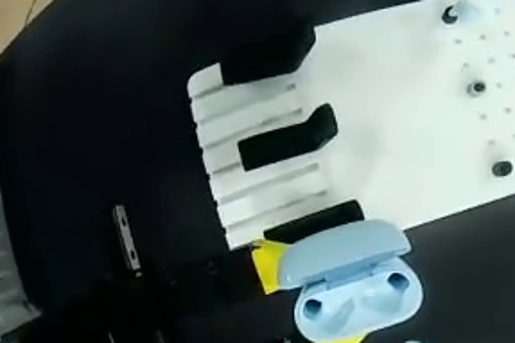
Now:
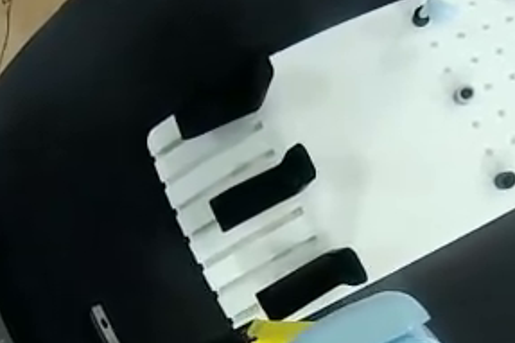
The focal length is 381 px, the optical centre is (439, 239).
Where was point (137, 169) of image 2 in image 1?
[171, 108]
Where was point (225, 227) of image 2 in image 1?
[247, 167]
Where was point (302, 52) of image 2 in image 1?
[342, 29]
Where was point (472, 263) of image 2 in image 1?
[462, 239]
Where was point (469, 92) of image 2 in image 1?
[481, 87]
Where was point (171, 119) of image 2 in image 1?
[215, 66]
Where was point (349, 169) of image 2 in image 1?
[365, 137]
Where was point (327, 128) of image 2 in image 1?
[352, 98]
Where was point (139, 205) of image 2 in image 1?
[168, 140]
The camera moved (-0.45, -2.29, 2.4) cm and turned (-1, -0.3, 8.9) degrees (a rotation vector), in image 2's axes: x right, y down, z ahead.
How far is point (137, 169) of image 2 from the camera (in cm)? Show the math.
In image 1: (171, 108)
Lens distortion: too large to triangulate
Estimated depth ≈ 19.4 cm
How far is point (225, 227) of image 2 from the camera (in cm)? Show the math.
In image 1: (247, 167)
Lens distortion: too large to triangulate
Estimated depth ≈ 18.6 cm
